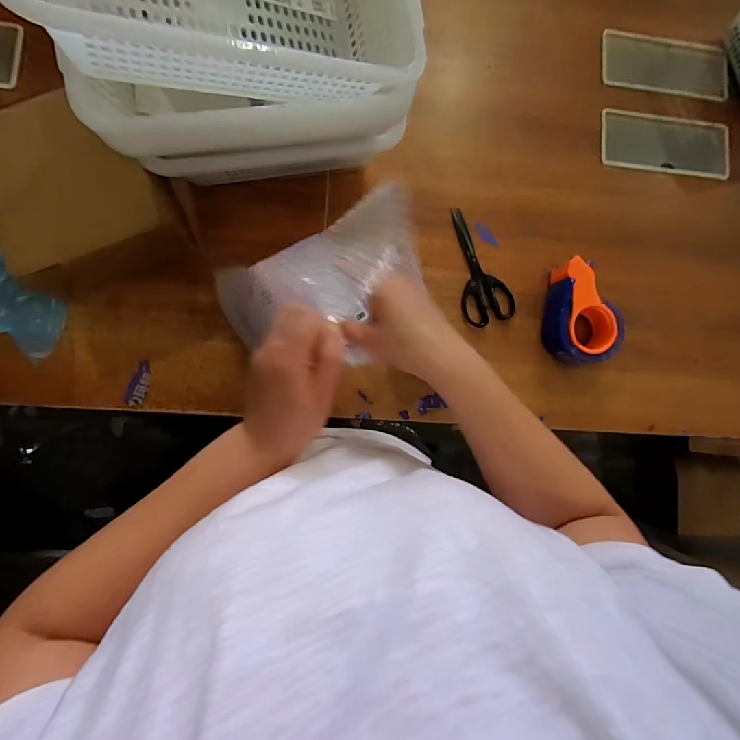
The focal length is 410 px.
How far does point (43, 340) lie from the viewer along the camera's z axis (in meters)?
0.560

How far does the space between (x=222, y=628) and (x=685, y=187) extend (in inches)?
38.15

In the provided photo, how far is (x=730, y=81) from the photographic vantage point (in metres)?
0.756

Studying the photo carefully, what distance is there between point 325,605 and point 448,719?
0.065 metres

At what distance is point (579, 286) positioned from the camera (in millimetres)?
623

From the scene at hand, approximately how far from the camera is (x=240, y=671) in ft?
0.546

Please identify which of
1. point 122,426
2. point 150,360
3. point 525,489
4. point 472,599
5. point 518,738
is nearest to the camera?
point 518,738

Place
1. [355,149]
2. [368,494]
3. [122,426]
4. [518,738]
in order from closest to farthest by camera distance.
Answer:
[518,738]
[368,494]
[355,149]
[122,426]

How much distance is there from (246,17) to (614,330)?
2.069ft

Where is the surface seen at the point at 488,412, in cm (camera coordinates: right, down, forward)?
(10.3, 3.7, 35.5)

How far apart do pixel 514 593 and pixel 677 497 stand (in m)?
1.532

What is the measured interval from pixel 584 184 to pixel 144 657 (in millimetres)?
904

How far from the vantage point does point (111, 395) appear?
596mm

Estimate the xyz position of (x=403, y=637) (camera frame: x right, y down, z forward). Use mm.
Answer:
(15, 116, 177)

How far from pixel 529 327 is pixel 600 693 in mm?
584

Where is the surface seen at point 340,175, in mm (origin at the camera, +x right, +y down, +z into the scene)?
(-48, -321, 671)

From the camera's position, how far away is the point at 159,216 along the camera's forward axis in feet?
1.692

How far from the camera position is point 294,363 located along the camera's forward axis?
0.944 ft

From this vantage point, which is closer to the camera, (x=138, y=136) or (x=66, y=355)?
(x=138, y=136)

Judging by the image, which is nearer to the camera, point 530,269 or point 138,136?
point 138,136

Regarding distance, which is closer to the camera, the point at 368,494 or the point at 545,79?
the point at 368,494

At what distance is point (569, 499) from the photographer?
34.7 centimetres

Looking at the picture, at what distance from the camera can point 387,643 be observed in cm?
17.4
